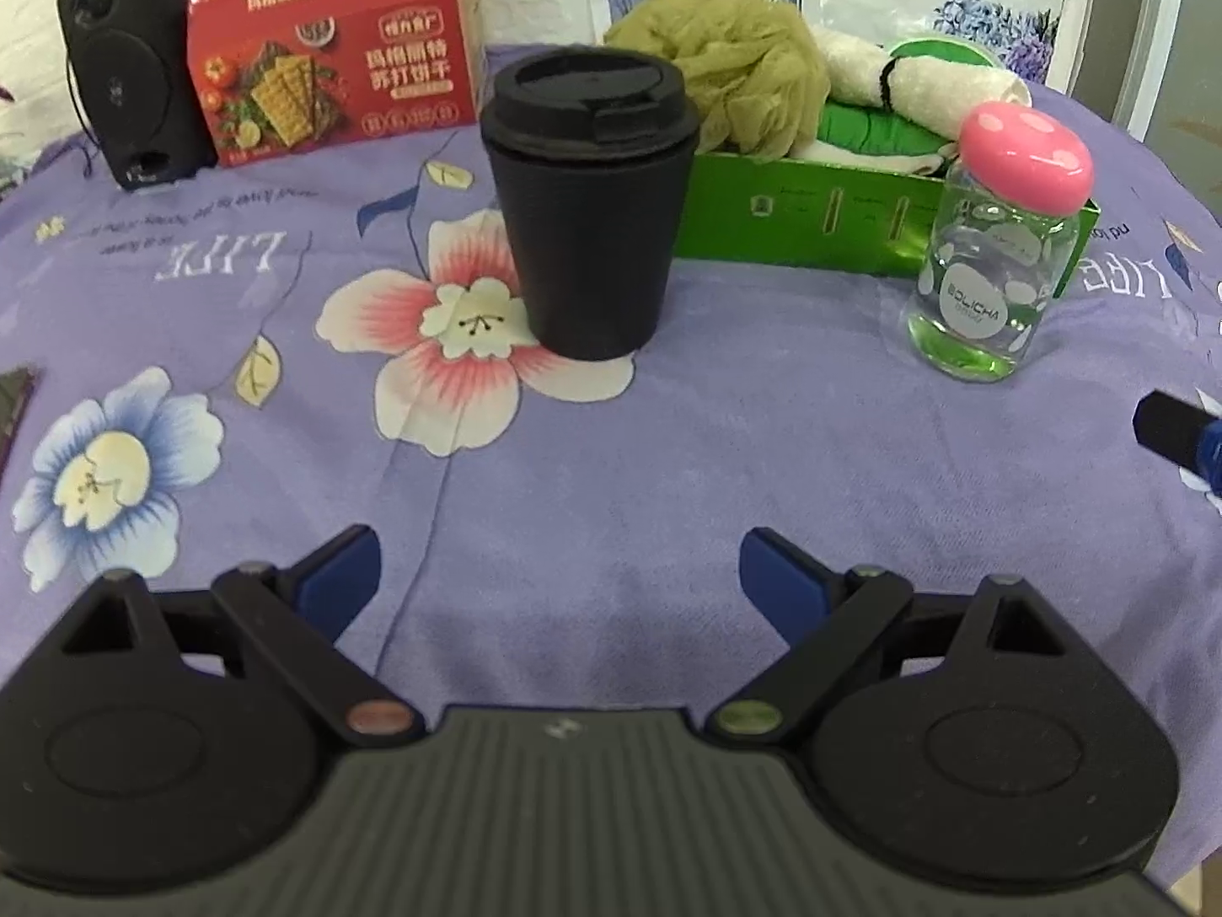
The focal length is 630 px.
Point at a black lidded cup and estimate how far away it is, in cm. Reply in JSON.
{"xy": [591, 201], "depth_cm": 21.7}
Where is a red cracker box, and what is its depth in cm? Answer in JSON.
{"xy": [334, 58], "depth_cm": 40.6}
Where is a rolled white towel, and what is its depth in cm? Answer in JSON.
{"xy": [919, 75], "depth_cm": 27.2}
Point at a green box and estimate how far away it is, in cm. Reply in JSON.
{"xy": [801, 227], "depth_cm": 30.6}
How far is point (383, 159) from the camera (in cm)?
42.1
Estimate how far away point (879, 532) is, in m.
0.212
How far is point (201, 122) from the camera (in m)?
0.438
